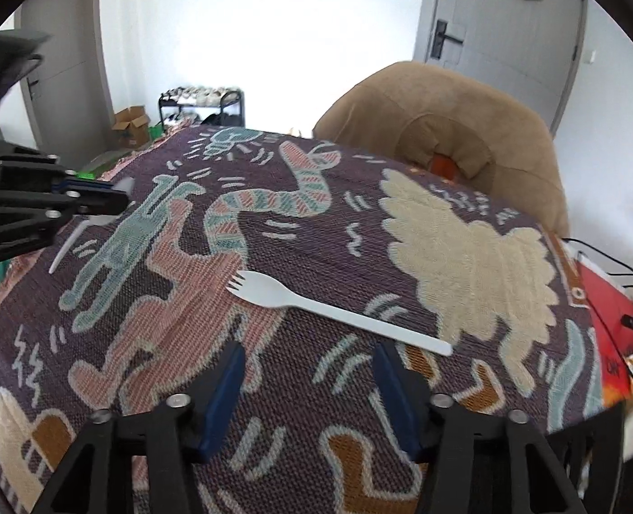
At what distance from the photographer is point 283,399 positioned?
0.160 m

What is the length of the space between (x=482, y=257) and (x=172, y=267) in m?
0.315

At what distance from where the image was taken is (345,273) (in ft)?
0.775

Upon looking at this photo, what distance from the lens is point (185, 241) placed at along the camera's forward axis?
0.815 ft

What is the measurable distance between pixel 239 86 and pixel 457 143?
1629 mm

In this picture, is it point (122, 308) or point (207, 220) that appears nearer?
point (122, 308)

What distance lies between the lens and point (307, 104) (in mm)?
1536

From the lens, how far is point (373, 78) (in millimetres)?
502

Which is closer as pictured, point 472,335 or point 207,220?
point 472,335

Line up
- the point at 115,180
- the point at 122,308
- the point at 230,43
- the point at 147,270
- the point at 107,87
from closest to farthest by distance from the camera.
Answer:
the point at 122,308 < the point at 147,270 < the point at 115,180 < the point at 230,43 < the point at 107,87

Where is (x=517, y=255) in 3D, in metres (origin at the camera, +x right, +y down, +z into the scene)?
(0.248, -0.007, 0.279)

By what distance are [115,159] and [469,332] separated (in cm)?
268.5

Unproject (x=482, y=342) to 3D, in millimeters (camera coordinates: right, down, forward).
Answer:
(141, 70, 197)

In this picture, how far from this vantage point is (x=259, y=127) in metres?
1.750

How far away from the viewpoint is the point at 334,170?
35.4cm

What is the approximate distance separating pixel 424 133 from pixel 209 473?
60.7 cm

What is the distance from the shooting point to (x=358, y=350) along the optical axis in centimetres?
18.7

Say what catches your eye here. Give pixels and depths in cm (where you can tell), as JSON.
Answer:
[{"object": "spoon", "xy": [65, 246]}, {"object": "fork", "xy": [331, 311], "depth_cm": 20.3}]
